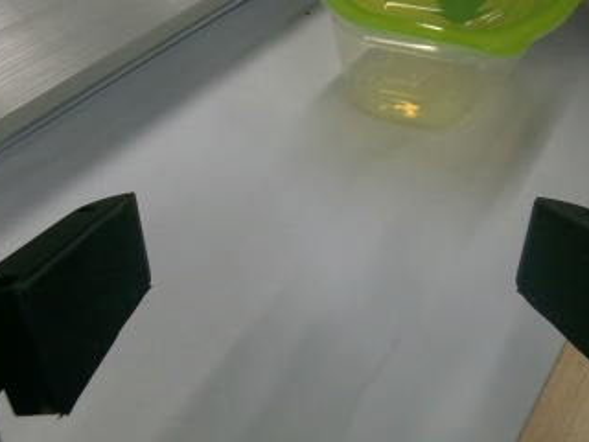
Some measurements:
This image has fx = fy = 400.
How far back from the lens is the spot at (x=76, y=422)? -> Roughly 12.7 cm.
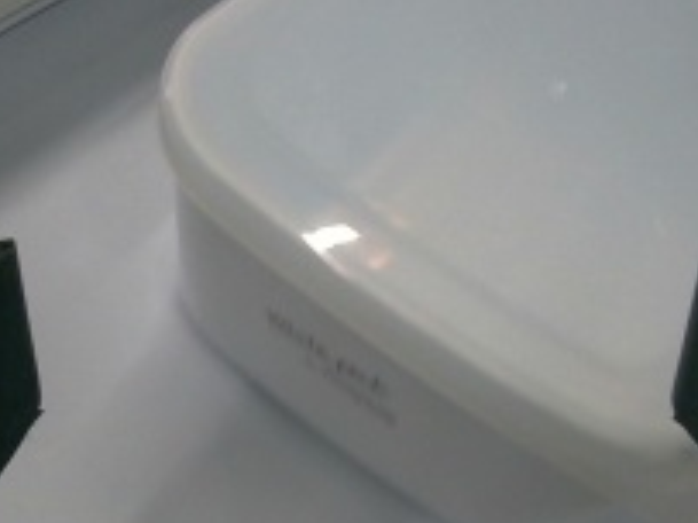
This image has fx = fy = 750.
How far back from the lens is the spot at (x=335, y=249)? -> Roughly 10.9 cm.
